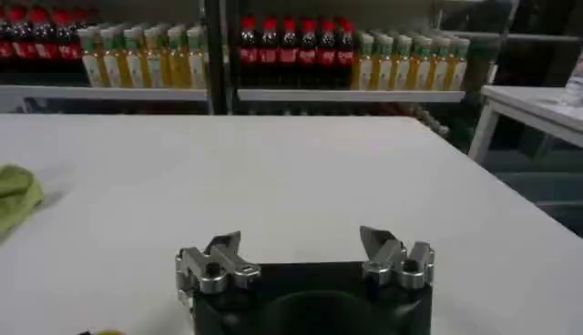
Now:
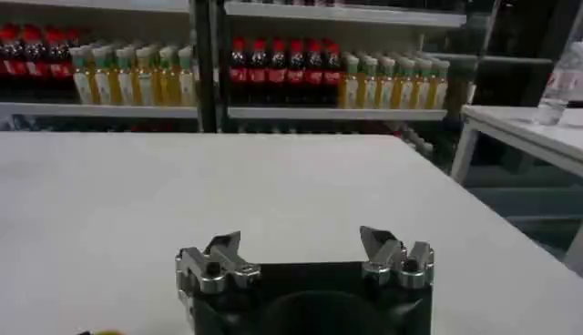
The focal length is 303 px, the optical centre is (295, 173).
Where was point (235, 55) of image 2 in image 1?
[245, 34]
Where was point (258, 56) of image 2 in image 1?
[268, 36]
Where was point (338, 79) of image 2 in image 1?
[351, 59]
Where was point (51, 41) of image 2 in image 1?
[58, 22]
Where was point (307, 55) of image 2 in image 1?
[319, 34]
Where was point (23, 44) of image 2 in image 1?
[31, 25]
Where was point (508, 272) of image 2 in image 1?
[540, 261]
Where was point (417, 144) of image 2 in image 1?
[433, 127]
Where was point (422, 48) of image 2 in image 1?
[440, 26]
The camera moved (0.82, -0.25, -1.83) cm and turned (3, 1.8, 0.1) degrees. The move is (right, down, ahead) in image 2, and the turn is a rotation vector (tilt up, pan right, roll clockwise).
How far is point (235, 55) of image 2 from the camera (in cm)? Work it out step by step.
Match in image 1: (245, 34)
Lens distortion: small
With the camera's turn undone = (245, 34) rotated by (-3, -1.8, -0.1) degrees = (236, 52)
Parallax in y = 52 − 55 = -3 px, too small to triangulate
Depth by eye ≈ 109.9 cm
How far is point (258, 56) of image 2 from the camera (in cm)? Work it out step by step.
Match in image 1: (268, 36)
Lens distortion: small
With the camera's turn undone = (268, 36) rotated by (-3, -1.8, -0.1) degrees = (259, 54)
Parallax in y = 54 − 56 = -2 px, too small to triangulate
Depth by eye ≈ 111.6 cm
